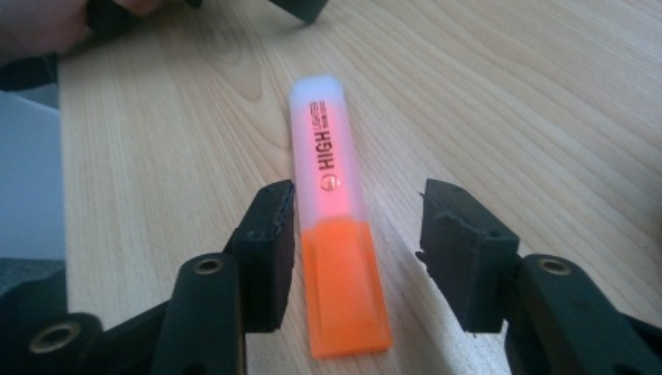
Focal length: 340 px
**Question:** How wide is the highlighter, for grasping purposes in cm?
**Answer:** 2 cm

**Question:** Camera-to-highlighter range in cm?
**Answer:** 11 cm

